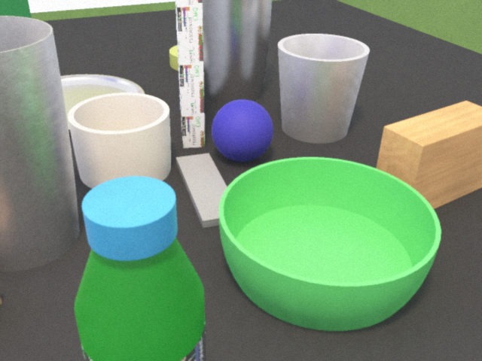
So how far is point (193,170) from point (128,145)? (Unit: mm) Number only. 68
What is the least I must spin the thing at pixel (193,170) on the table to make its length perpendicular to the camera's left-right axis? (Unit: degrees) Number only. 18
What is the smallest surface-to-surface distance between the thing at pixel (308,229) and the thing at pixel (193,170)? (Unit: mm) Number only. 8
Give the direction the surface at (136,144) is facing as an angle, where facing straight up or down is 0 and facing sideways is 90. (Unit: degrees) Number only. 90
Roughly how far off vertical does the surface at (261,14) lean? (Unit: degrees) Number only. 1
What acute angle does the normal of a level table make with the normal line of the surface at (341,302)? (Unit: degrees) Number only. 85
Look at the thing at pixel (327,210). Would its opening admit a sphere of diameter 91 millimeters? Yes
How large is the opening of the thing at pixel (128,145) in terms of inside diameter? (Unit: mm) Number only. 75
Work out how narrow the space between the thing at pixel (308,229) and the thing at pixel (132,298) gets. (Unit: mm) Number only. 70
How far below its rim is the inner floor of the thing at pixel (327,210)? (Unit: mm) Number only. 39
